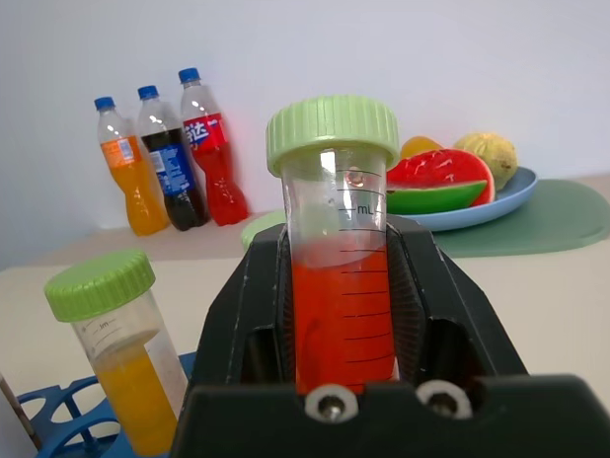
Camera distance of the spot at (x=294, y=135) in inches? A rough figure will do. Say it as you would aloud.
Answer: Three inches
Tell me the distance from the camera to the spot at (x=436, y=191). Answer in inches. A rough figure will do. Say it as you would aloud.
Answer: Fifteen inches
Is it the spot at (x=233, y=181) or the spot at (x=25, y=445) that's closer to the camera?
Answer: The spot at (x=25, y=445)
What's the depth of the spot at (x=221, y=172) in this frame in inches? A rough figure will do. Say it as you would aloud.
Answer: Twenty-five inches
